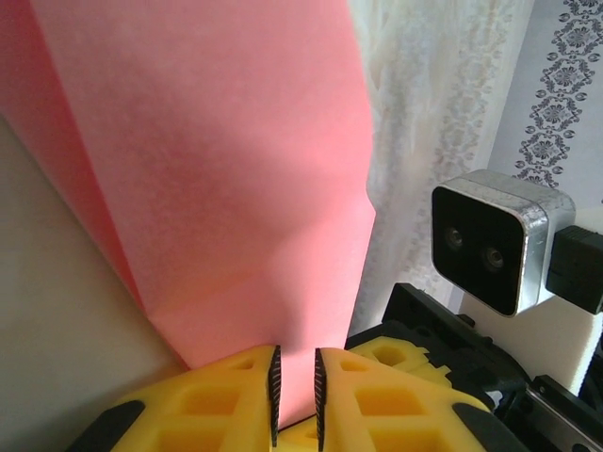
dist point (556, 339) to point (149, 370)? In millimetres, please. 137 millimetres
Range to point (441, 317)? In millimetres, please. 161 millimetres
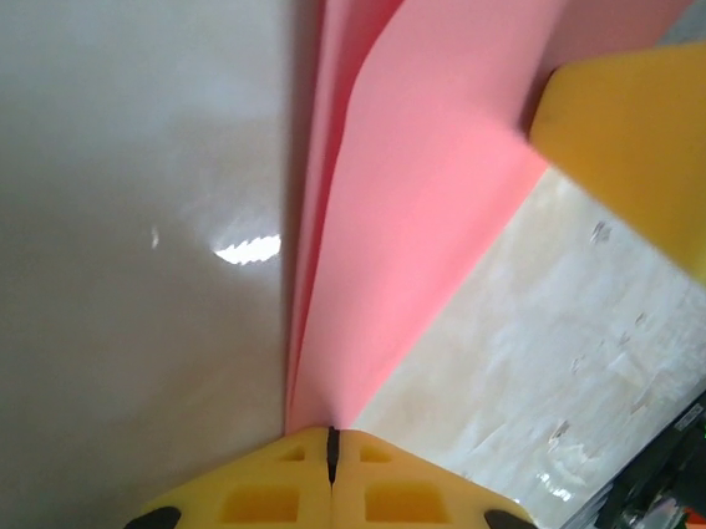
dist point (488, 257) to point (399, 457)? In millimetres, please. 47 millimetres
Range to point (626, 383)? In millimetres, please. 225 millimetres
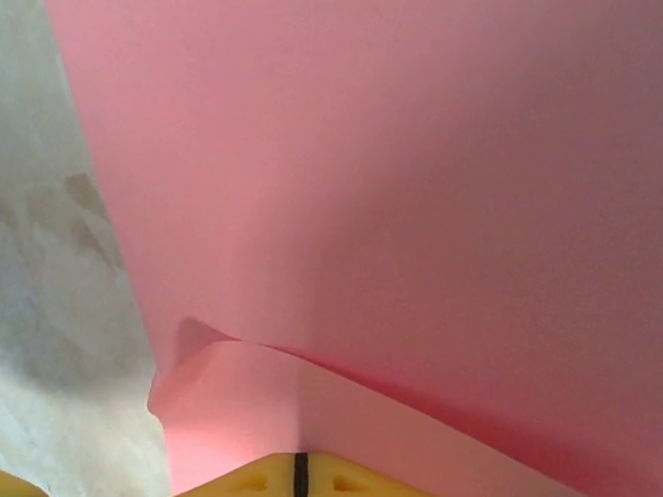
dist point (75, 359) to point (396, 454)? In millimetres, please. 94 millimetres
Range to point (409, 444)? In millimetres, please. 79 millimetres
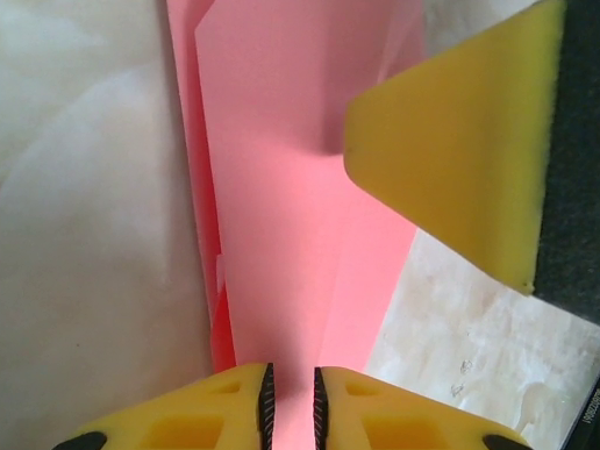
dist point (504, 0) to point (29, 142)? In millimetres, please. 195 millimetres
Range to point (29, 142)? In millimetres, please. 73 millimetres
